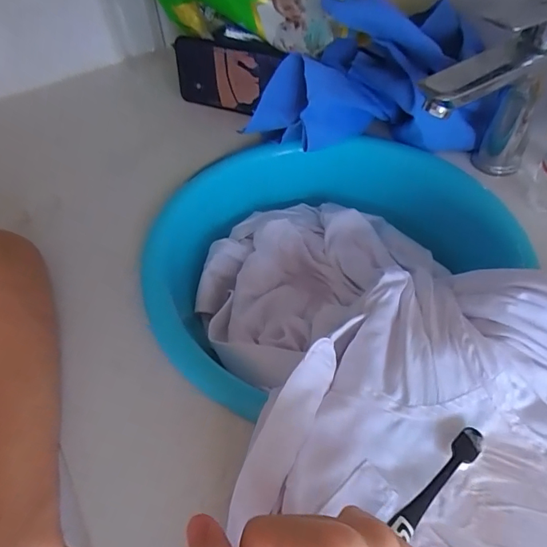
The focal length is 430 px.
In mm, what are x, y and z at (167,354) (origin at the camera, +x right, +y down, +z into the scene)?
(-82, 62, 335)

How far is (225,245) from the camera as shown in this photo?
1.452ft

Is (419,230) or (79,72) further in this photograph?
(79,72)

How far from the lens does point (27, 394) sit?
285 mm

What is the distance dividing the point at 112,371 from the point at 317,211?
0.29 meters

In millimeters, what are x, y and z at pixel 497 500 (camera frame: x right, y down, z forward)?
(136, 138, 264)

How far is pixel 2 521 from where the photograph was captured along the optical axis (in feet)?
0.83

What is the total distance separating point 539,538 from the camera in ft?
0.82

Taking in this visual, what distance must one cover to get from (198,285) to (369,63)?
299 mm

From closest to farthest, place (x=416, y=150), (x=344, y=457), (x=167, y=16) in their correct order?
(x=344, y=457), (x=416, y=150), (x=167, y=16)

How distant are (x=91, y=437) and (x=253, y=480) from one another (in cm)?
12.2

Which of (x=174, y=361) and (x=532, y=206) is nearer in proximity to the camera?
(x=174, y=361)

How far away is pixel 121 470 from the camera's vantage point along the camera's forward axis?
289 millimetres

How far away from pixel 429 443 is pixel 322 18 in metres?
0.46

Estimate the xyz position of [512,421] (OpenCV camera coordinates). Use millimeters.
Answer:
(158, 98, 287)

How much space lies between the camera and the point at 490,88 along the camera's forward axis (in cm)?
35.2

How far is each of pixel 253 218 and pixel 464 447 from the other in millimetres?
304

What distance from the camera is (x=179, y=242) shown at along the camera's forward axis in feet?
1.44

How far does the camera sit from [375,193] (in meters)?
0.51

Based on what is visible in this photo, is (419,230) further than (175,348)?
Yes

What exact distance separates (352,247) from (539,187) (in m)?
0.20

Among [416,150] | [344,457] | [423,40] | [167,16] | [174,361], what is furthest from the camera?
[167,16]

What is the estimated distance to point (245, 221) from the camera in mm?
482
